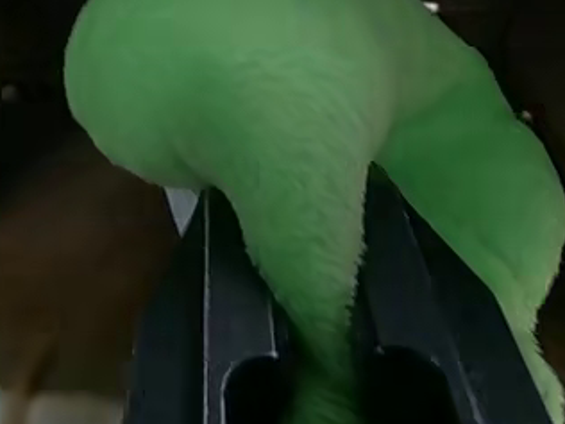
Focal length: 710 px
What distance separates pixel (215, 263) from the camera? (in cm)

6.7 centimetres

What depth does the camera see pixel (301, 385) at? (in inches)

2.6 inches

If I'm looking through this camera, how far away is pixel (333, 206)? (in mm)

66 millimetres

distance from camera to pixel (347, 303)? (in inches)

2.6 inches

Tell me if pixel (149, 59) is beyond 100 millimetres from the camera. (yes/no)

no

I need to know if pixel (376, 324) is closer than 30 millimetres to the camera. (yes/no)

no

